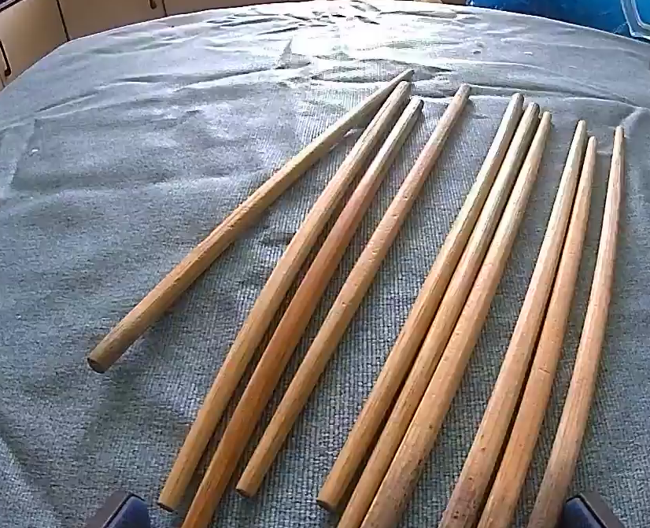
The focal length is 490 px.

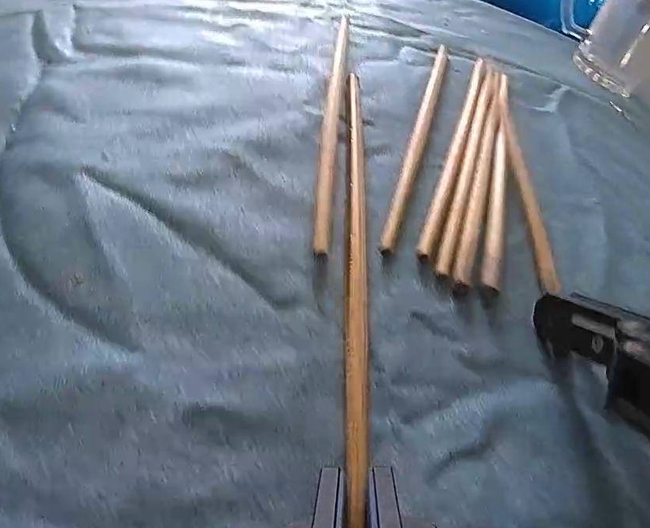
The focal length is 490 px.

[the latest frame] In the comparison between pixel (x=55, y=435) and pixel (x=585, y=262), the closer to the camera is pixel (x=55, y=435).
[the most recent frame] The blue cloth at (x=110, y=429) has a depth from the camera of 5in.
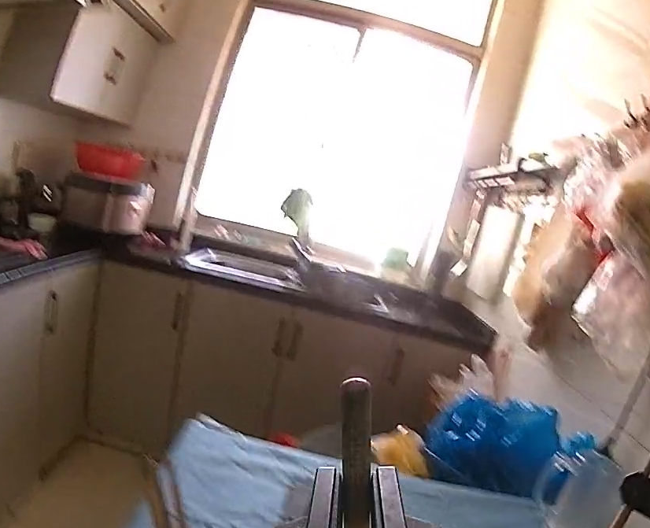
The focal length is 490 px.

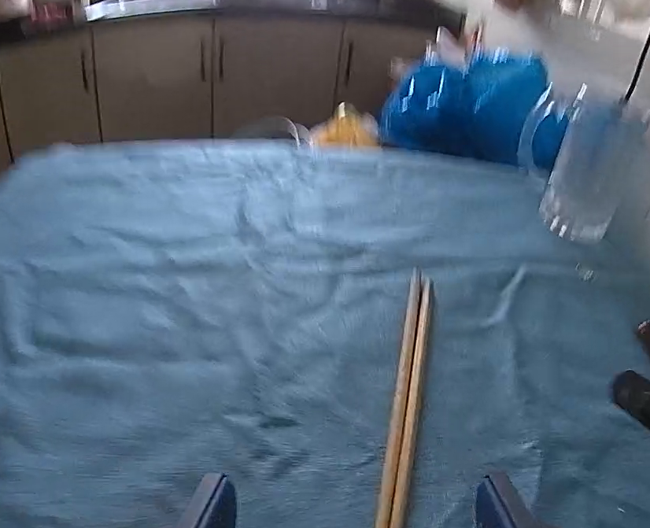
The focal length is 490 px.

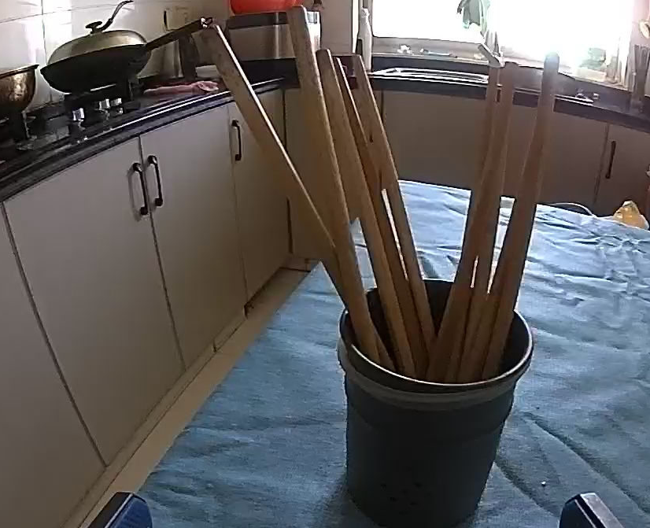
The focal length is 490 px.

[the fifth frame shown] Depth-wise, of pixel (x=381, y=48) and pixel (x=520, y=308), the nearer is pixel (x=520, y=308).
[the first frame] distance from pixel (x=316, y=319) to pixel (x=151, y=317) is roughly 2in
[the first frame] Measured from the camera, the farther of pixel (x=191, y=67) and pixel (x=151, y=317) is pixel (x=191, y=67).
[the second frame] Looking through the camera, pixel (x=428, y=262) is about 7in away.
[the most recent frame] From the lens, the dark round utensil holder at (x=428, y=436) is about 7in away.
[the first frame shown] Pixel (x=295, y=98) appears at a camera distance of 10in.
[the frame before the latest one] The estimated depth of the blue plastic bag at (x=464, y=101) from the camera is 28in.
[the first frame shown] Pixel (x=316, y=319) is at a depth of 6in.
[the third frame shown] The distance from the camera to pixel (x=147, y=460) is 66in.
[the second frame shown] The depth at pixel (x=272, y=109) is 9in.
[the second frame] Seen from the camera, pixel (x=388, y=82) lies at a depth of 11in.
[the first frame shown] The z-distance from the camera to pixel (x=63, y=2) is 48in.
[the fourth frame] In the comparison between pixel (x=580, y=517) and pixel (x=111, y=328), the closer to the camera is pixel (x=580, y=517).
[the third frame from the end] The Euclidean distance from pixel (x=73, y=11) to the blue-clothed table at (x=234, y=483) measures 62in.
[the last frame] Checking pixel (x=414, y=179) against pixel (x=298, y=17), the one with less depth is pixel (x=298, y=17).
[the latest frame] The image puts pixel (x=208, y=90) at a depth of 53in.
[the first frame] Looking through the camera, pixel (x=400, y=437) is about 4in away.
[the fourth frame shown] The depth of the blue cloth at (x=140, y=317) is 12in.
